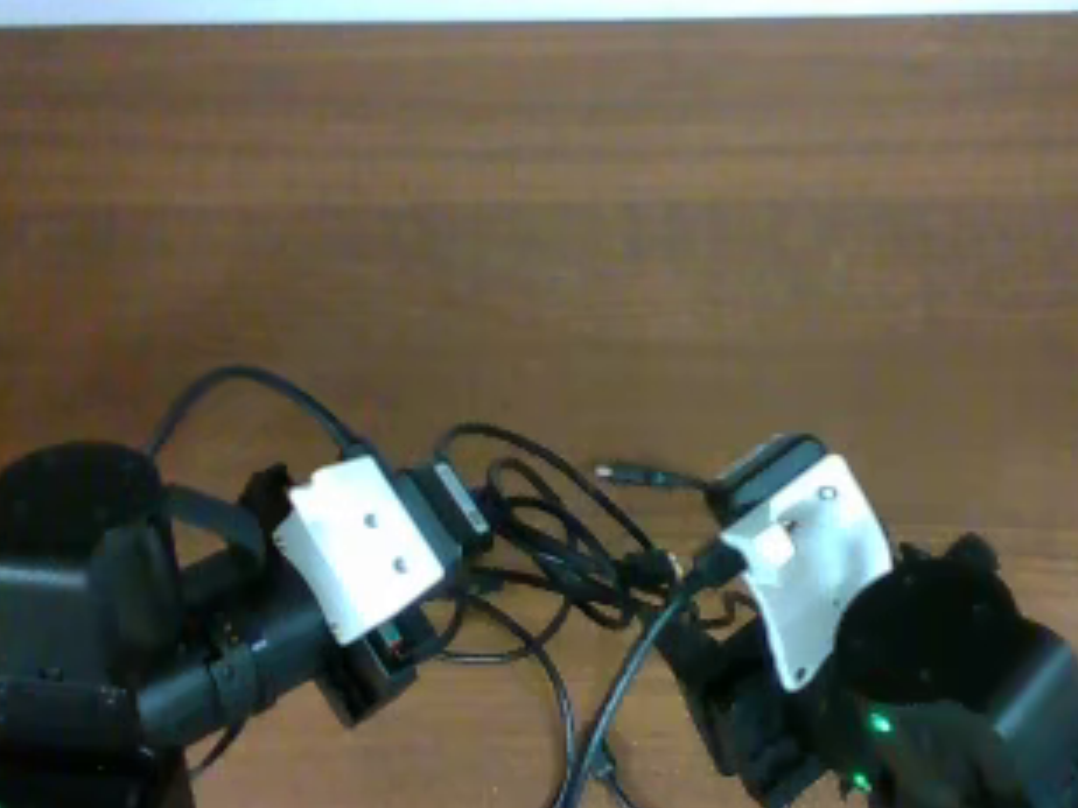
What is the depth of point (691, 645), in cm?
59.7
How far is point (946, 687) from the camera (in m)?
0.458
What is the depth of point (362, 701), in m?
0.637
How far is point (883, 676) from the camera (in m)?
0.470
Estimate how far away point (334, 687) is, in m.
0.652
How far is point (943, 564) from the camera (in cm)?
48.8
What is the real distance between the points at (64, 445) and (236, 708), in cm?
11.7
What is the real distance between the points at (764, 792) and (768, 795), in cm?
0.3
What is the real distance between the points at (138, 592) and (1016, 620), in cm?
28.9
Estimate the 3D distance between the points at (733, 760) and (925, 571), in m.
0.161
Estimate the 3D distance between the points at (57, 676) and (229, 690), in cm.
7.6
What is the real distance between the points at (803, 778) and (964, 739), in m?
0.145
